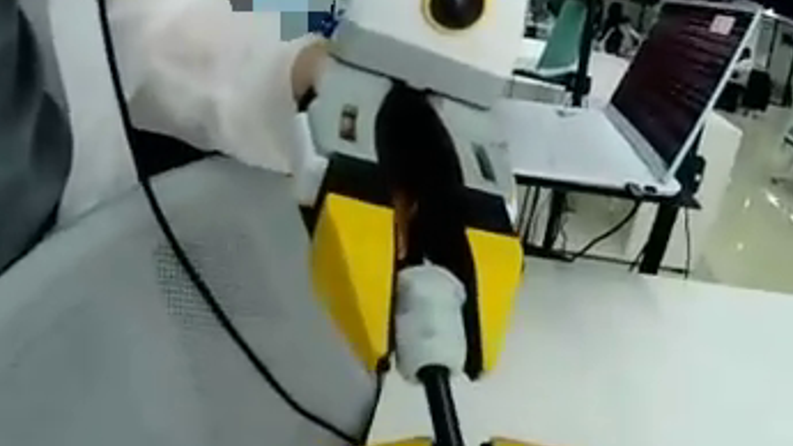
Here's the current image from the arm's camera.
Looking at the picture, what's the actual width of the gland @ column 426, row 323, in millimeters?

18

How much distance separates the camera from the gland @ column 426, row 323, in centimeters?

12

